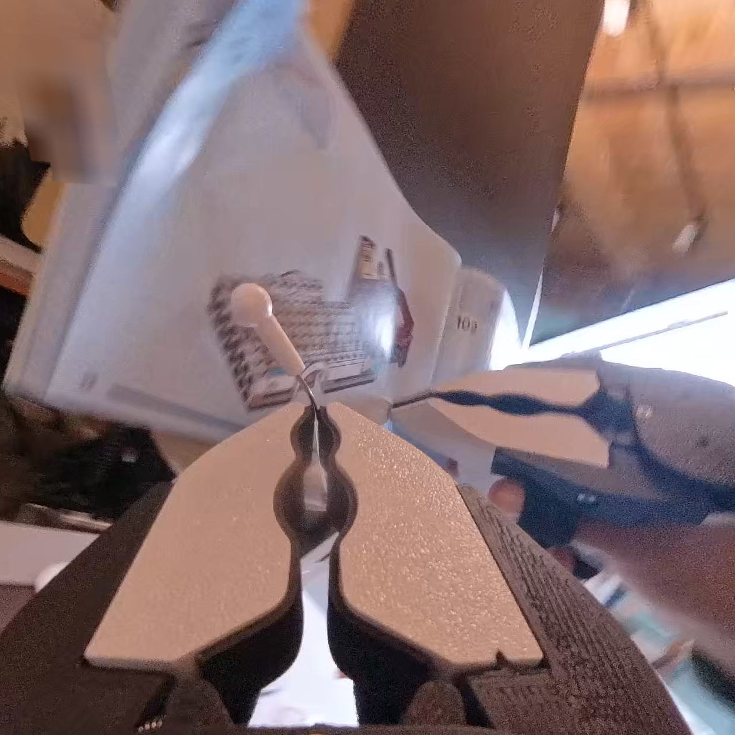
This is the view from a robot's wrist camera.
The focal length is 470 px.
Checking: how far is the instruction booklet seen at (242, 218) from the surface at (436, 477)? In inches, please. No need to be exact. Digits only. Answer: 4
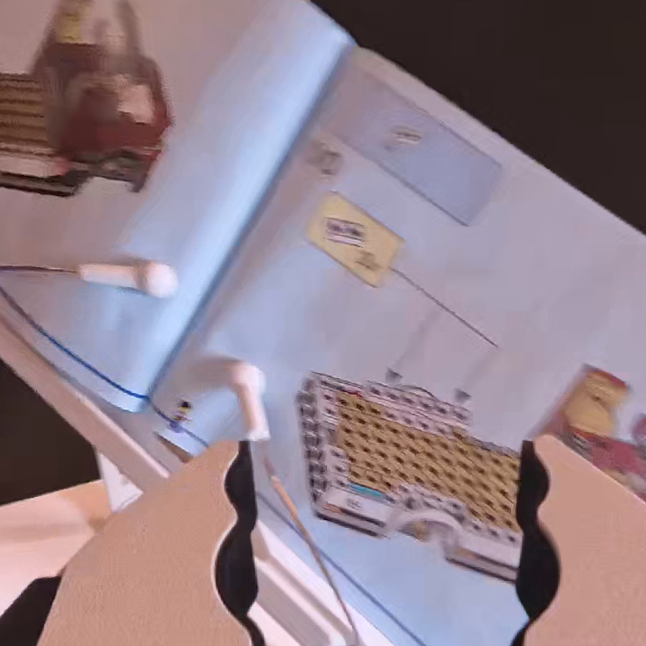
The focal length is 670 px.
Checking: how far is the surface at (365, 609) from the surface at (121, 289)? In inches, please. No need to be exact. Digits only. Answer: 5
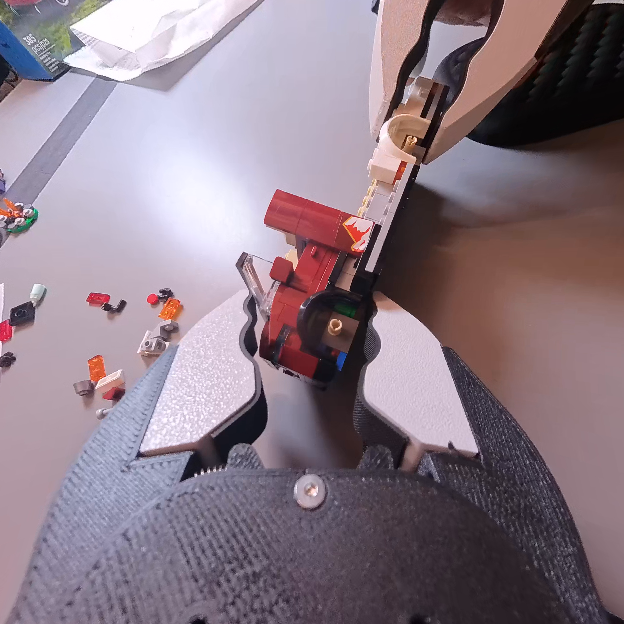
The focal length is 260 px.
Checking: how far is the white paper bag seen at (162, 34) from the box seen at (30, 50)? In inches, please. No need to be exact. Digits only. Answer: 8
